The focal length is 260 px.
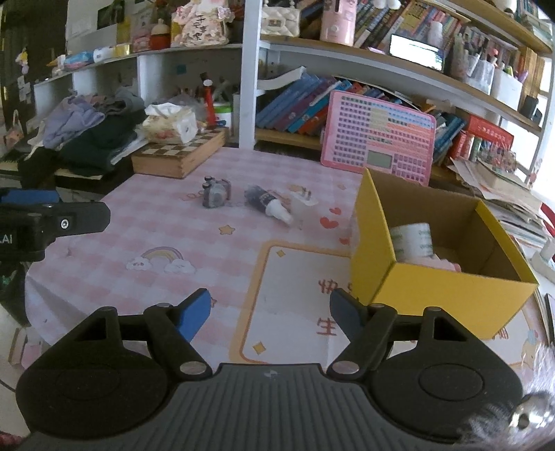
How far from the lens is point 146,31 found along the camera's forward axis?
1.959 feet

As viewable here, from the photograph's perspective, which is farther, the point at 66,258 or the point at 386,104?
the point at 386,104

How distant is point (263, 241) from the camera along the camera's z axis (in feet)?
1.300

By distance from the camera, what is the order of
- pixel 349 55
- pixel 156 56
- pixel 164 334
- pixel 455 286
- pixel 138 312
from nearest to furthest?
pixel 164 334
pixel 455 286
pixel 138 312
pixel 349 55
pixel 156 56

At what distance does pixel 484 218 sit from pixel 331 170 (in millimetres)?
395

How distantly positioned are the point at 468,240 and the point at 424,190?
136mm

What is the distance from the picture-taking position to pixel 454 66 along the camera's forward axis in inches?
18.34

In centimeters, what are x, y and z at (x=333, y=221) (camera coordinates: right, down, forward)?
(11.6, -1.9, 45.4)

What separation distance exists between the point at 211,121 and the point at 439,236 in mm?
659

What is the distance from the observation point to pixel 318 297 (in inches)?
12.46

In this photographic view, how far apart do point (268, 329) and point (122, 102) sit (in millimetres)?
701

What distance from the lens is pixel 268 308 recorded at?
11.75 inches

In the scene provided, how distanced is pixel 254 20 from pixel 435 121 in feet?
1.817

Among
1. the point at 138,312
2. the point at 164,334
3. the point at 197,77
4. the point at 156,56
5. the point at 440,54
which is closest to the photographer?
the point at 164,334

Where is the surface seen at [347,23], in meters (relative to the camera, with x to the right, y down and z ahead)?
(0.187, -0.498, 0.450)

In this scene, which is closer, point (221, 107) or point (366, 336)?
point (366, 336)

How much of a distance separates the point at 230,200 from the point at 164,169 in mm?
186

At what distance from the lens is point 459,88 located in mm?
477

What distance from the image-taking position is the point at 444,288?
0.683 ft

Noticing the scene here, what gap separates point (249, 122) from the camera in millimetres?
664

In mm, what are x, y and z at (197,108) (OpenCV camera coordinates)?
(-210, -364, 686)

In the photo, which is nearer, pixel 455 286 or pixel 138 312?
pixel 455 286

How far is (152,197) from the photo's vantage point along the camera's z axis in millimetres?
475
